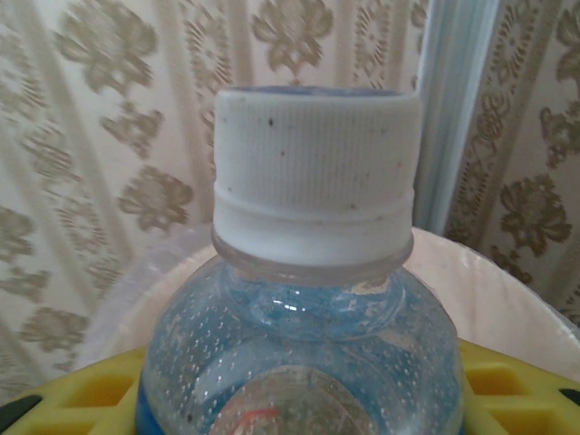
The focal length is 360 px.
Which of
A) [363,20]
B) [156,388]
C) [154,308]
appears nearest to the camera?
[156,388]

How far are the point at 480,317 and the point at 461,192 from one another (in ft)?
0.525

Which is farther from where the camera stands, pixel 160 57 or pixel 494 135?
pixel 494 135

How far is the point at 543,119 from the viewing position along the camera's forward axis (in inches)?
10.32

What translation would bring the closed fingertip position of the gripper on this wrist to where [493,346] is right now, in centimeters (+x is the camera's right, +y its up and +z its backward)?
(13.7, -5.4, -14.8)

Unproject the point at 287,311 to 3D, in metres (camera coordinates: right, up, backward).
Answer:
(-0.001, -0.018, -0.069)

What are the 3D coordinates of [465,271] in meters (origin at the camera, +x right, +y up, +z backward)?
(0.122, -0.038, -0.250)

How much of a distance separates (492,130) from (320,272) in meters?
0.312

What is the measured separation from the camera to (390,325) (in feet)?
0.231

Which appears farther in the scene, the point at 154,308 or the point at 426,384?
the point at 154,308

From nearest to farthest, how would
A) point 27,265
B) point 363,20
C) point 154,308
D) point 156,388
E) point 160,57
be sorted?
point 156,388 < point 154,308 < point 160,57 < point 363,20 < point 27,265

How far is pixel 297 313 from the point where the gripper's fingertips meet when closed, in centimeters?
3.0

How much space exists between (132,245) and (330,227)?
1.087 feet

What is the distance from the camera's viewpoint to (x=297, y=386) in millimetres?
60

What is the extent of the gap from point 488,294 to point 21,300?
41.9 cm

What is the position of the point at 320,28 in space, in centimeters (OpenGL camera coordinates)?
(2.3, 15.6, -29.1)

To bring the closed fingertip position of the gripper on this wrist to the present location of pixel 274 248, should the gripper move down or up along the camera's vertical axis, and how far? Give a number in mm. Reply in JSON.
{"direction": "up", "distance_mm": 30}

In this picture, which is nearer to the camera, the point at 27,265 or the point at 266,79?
the point at 266,79

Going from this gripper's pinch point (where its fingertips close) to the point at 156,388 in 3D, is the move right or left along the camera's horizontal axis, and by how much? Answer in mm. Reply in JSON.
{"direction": "left", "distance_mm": 26}

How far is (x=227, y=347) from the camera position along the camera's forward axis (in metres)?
0.065

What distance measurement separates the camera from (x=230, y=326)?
0.223ft

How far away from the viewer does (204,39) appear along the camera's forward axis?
0.271 metres

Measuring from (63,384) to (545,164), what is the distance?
321mm

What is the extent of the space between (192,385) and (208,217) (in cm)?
30.6

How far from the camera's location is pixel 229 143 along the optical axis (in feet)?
0.214

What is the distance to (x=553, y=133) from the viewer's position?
257 millimetres

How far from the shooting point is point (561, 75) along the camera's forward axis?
24.3 cm
